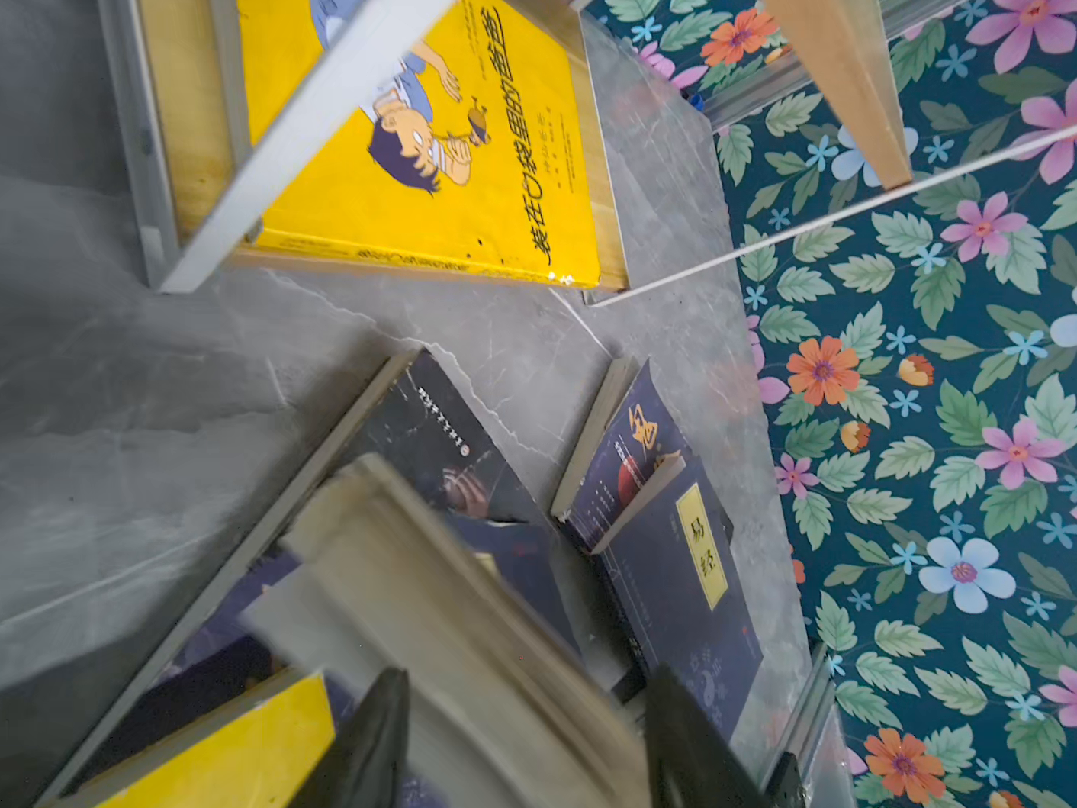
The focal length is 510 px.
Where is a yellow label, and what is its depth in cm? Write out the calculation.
Pixel: (691, 504)
Edges: (686, 491), (717, 600)
Size in pixels = √((717 − 686)² + (600 − 491)²) = 113 px
Physical size ≈ 9.0 cm
Depth = focal length × physical size ÷ size in pixels = 510 × 9.0 ÷ 113 = 40.6 cm
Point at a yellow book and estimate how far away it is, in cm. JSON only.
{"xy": [451, 180], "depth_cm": 23.9}
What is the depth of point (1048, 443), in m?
0.567
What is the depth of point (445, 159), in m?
0.237
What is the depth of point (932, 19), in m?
0.590
